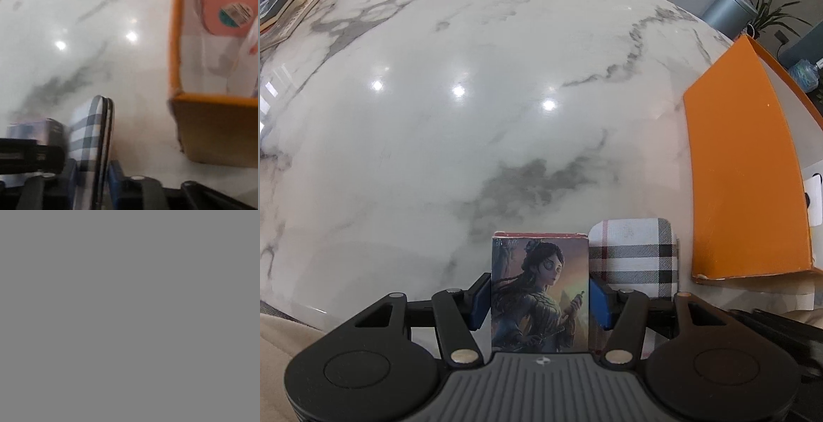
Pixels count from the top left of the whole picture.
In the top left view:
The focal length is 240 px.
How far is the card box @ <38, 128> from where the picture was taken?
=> around 17.7 centimeters
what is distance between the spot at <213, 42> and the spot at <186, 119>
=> around 13.1 centimeters
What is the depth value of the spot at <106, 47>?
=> around 25.0 centimeters
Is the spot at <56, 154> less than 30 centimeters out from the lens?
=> yes
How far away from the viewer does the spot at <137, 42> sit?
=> around 24.1 centimeters
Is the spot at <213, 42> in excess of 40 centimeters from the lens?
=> no
